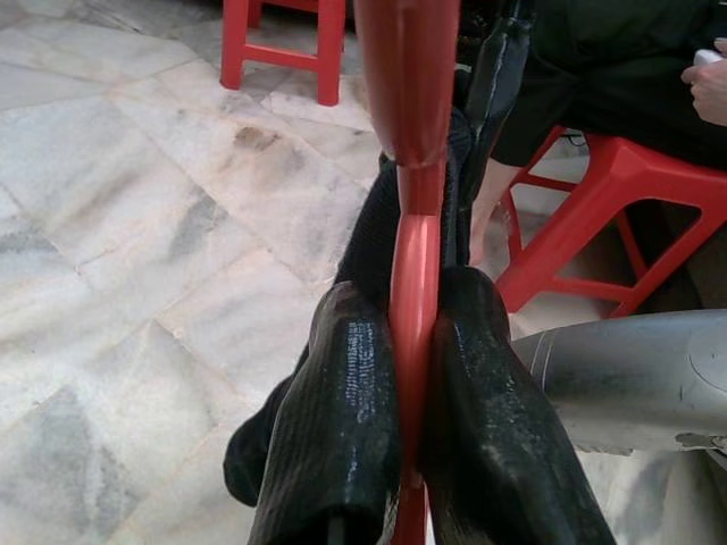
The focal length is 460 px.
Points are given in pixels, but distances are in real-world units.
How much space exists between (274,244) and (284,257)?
40 mm

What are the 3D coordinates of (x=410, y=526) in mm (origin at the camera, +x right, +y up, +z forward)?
(6, -39, 70)

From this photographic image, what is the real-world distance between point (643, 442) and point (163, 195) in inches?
40.21

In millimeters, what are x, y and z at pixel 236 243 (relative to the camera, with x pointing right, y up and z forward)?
(-293, 61, 1009)

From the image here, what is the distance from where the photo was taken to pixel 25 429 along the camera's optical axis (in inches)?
28.79

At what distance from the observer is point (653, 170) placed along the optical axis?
0.788 meters

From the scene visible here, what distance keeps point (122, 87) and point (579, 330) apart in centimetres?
129.1

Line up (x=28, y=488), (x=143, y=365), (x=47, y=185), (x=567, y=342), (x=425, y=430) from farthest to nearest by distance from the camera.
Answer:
(x=47, y=185) > (x=143, y=365) > (x=28, y=488) > (x=567, y=342) > (x=425, y=430)

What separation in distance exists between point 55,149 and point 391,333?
1242 mm

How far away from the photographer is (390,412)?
0.060 meters

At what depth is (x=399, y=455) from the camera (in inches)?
2.29

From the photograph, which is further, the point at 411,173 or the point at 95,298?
the point at 95,298

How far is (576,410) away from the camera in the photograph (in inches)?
12.52

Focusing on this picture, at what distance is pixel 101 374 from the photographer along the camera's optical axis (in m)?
0.801

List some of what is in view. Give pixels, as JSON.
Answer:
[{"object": "red hanger", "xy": [411, 274]}]

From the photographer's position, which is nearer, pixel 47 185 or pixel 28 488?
pixel 28 488

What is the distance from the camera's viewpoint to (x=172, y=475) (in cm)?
74.2

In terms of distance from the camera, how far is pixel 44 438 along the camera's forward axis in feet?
2.396
